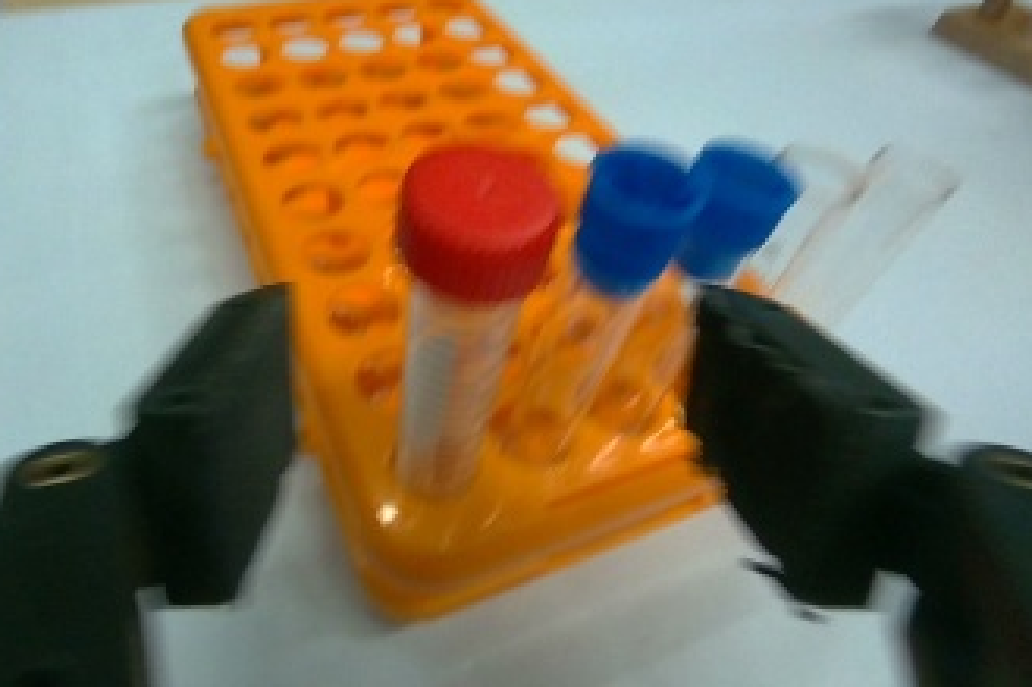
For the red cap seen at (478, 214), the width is 2 cm.
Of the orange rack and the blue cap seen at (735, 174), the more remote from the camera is the orange rack.
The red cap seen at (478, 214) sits 9 cm from the camera.
